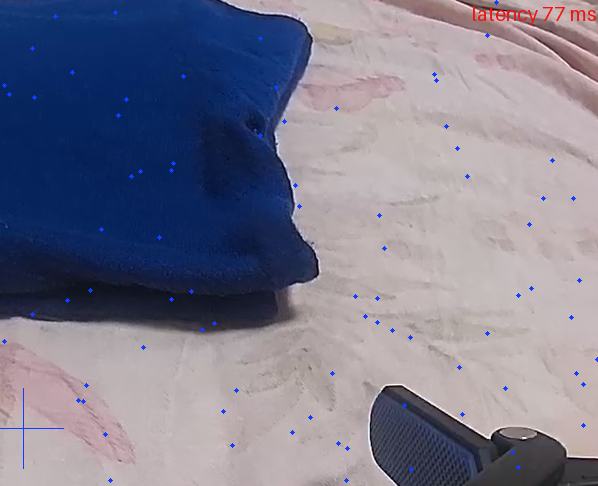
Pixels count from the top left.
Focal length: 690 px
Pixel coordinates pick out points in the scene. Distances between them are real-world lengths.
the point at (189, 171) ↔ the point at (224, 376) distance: 8.9 cm
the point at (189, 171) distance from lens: 26.1 cm
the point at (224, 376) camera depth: 20.6 cm
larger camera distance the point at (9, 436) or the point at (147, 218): The point at (147, 218)
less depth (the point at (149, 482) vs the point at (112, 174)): The point at (149, 482)
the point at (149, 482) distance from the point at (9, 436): 4.1 cm
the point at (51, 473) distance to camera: 16.8 cm
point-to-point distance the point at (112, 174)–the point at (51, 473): 12.4 cm
